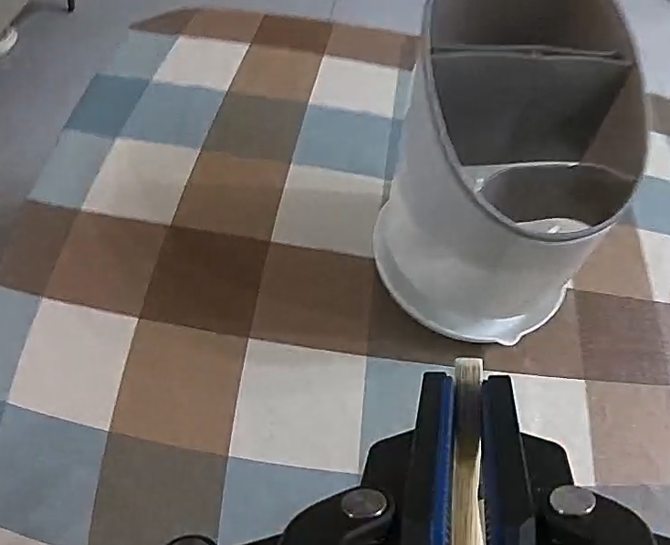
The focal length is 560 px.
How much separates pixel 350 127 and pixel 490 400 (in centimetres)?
31.3

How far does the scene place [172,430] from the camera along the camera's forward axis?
26.3cm

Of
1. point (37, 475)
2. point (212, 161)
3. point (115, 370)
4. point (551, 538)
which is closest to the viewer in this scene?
point (551, 538)

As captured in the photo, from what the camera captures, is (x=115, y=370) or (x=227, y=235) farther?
(x=227, y=235)

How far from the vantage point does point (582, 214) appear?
0.757 ft

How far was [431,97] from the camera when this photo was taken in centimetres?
20.8

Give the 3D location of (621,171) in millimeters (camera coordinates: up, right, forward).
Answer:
(48, 132, 235)

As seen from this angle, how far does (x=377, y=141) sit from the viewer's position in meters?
0.387

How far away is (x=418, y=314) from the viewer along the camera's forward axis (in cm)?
29.3

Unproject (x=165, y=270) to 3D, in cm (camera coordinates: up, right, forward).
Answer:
(0.1, -9.7, 31.2)

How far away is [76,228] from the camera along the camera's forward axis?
0.321 metres

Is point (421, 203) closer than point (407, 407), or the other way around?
point (421, 203)

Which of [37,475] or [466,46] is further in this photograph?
[37,475]

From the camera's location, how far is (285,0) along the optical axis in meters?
1.109

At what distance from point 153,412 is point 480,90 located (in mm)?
216

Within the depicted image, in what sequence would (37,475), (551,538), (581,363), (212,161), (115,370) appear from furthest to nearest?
(212,161)
(581,363)
(115,370)
(37,475)
(551,538)

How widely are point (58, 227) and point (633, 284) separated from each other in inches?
14.69

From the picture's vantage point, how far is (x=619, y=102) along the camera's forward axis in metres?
0.237

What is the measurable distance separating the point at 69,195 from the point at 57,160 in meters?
0.036

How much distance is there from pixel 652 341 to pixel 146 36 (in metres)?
0.454

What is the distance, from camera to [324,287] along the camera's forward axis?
1.039 ft

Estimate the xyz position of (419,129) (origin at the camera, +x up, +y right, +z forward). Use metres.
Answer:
(0.059, 0.033, 0.224)

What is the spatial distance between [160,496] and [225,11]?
396mm
